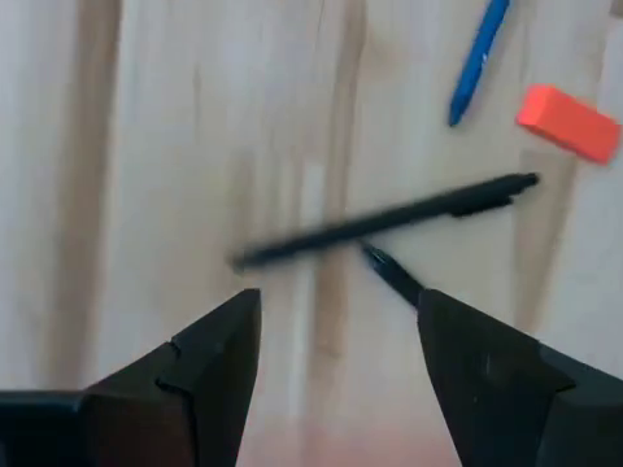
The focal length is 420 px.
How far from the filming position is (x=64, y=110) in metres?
0.165

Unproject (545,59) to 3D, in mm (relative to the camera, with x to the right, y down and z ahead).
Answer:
(112, -84, 201)

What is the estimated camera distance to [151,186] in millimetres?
172

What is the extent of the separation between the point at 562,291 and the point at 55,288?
0.760ft

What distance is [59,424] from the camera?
0.034 m

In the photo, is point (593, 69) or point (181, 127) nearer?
point (181, 127)

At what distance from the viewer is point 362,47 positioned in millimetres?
185

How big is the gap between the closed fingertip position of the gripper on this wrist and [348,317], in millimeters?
82

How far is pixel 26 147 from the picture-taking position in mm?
163

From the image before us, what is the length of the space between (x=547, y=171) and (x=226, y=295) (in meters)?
0.162

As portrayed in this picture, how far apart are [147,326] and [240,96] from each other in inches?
4.09

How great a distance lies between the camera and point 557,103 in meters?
0.196

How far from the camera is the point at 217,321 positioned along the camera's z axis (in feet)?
0.275

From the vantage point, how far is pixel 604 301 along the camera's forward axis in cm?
21.2

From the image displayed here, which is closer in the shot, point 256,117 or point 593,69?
point 256,117

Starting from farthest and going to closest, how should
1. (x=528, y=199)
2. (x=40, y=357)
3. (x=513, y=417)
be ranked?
(x=528, y=199) > (x=40, y=357) > (x=513, y=417)

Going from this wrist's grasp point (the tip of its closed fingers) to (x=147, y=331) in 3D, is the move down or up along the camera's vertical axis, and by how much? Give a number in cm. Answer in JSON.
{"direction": "down", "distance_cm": 2.1}

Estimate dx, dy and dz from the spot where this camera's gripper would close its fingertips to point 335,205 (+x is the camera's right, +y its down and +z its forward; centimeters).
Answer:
(0.1, -3.2, 7.7)

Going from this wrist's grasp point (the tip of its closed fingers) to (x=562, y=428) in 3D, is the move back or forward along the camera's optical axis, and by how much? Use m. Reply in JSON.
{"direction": "back", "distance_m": 0.052}

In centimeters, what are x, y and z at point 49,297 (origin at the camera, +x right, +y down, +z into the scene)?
(-10.5, 2.6, 16.7)

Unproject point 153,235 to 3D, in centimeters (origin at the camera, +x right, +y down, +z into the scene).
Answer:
(-6.5, 0.1, 17.3)

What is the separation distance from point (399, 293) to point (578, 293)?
0.312ft

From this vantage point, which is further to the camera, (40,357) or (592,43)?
(592,43)

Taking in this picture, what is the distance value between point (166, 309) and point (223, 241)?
0.037m

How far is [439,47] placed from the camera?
191 mm

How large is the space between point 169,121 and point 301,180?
0.197 ft

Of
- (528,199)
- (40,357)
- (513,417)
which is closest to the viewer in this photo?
(513,417)
